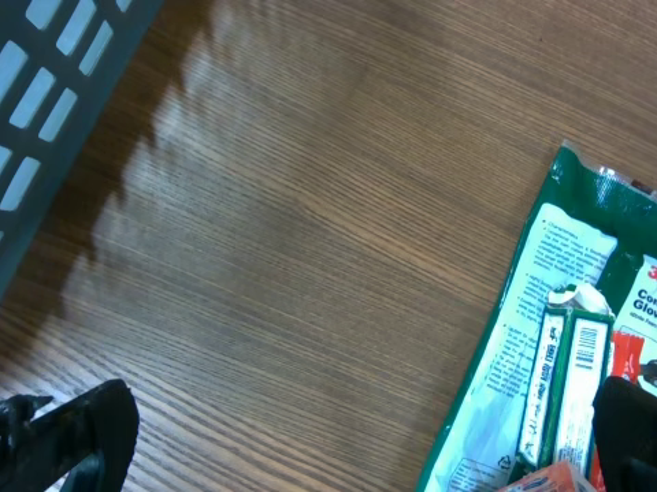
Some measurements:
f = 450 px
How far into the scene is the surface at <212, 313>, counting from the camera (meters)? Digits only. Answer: 0.27
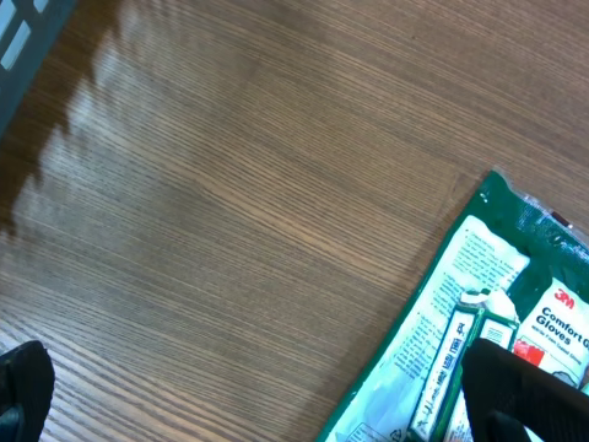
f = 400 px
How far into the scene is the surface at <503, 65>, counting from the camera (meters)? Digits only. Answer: 0.31
